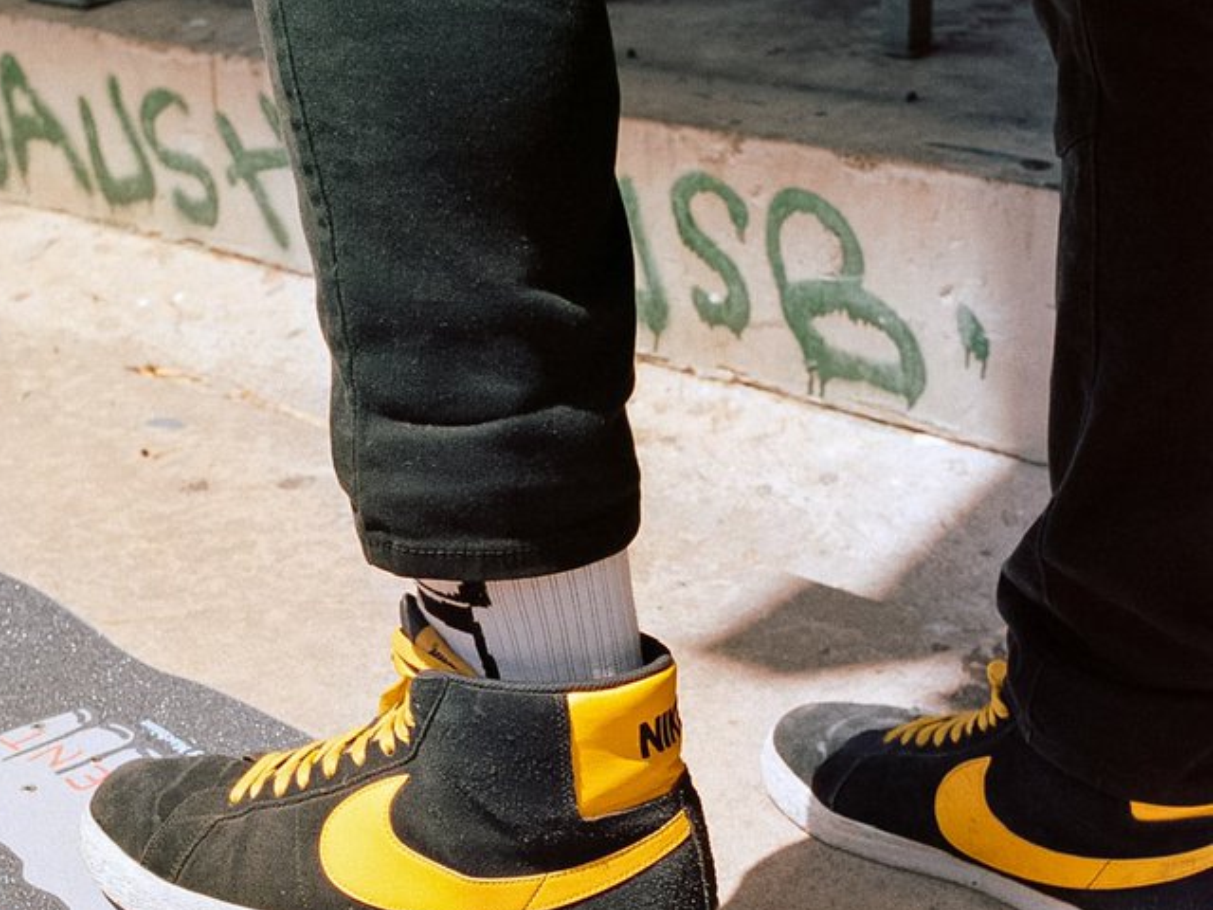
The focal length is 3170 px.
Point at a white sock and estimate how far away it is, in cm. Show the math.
Position in the image: (541, 622)
Edge pixels: (429, 618), (639, 626)
Size in pixels = √((639 - 429)² + (626 - 618)²) = 210 px
True size ≈ 9.6 cm
Distance = focal length · true size / size in pixels = 3170 · 9.6 / 210 = 144.9 cm
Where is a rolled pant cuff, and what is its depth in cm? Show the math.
Position in the image: (503, 552)
Edge pixels: (368, 560), (632, 541)
Size in pixels = √((632 - 368)² + (560 - 541)²) = 265 px
True size ≈ 11.5 cm
Distance = focal length · true size / size in pixels = 3170 · 11.5 / 265 = 137.6 cm
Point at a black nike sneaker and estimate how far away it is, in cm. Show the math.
Position in the image: (436, 842)
Edge pixels: (86, 846), (704, 842)
Size in pixels = √((704 - 86)² + (846 - 842)²) = 618 px
True size ≈ 29.0 cm
Distance = focal length · true size / size in pixels = 3170 · 29.0 / 618 = 148.8 cm
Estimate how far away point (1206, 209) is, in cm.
150.6
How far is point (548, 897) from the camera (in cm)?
147.0
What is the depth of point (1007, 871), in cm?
169.7
